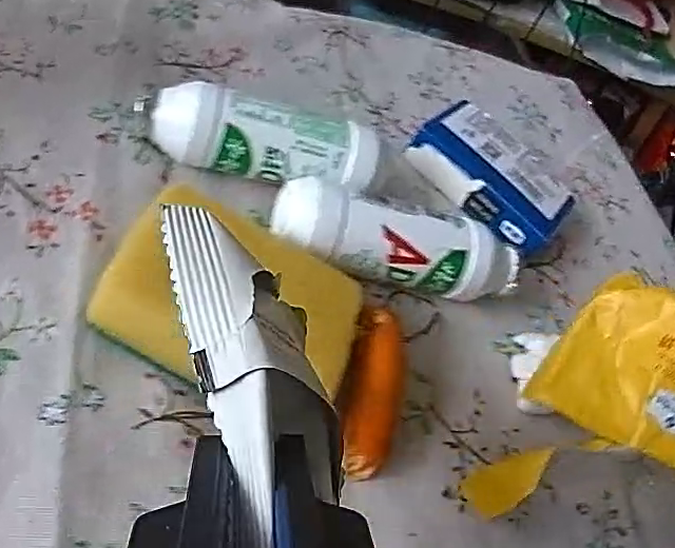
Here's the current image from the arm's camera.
Operator: Check whether pixel (272, 80) lies at a greater depth than pixel (321, 220).
Robot: Yes.
Operator: Pixel (639, 397) is how far from the camera?
Robot: 22.2 cm.
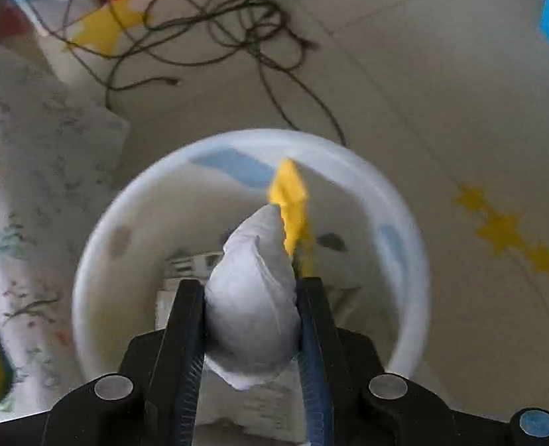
Operator: Check whether pixel (266, 431) lies at a greater depth than pixel (231, 340).
Robot: Yes.
Operator: Pixel (115, 315) is how far from the camera?
Robot: 25.8 cm.
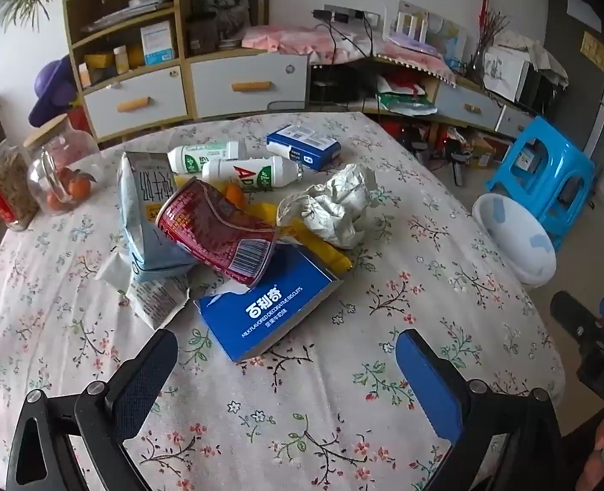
Operator: Check whether pixel (429, 264) lies at a greater depth than pixel (140, 313).
Robot: Yes.
Operator: Pixel (446, 137) is how far from the camera?
Robot: 95.7 cm.
